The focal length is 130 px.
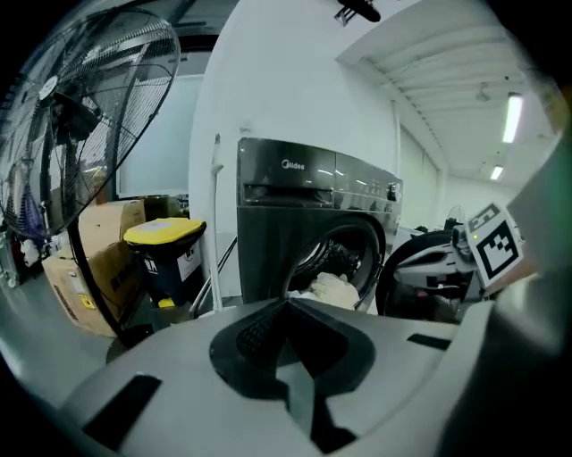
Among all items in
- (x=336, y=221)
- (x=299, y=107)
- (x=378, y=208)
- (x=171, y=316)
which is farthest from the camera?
(x=299, y=107)

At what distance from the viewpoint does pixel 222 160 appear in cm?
82.5

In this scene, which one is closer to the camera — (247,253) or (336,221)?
(247,253)

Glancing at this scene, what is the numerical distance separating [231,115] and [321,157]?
0.937m

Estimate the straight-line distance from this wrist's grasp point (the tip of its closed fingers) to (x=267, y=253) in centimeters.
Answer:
18.1

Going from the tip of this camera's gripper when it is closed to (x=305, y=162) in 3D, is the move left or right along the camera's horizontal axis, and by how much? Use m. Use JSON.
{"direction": "right", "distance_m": 0.034}

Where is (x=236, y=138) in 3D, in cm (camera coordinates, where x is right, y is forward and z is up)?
(-33.7, 81.5, 63.9)

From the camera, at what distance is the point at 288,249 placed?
29.5 centimetres

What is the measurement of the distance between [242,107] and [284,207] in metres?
1.025

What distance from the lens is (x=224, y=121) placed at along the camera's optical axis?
2.463 feet

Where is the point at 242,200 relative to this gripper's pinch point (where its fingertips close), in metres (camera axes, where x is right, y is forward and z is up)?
(-0.086, 0.133, 0.108)

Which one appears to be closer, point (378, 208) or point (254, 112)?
point (378, 208)

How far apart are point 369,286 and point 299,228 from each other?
464mm

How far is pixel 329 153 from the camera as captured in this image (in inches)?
10.44

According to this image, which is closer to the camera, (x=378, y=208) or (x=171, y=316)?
(x=378, y=208)

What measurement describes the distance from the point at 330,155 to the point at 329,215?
0.134m

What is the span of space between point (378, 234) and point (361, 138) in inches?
53.35

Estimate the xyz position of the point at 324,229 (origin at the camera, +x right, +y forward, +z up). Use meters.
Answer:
(0.095, 0.309, -0.001)

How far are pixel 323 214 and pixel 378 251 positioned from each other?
33.1 cm

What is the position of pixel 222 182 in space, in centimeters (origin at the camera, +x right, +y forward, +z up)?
(-42.6, 86.4, 32.7)

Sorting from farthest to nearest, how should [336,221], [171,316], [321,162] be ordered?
[171,316], [336,221], [321,162]

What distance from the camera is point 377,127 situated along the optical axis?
4.005 ft

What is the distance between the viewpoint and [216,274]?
0.506m

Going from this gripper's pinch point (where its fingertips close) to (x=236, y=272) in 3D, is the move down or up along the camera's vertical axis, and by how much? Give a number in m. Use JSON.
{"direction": "down", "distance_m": 0.234}

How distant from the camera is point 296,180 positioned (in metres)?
0.258

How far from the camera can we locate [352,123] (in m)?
1.090

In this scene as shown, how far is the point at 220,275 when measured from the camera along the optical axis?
0.809 metres
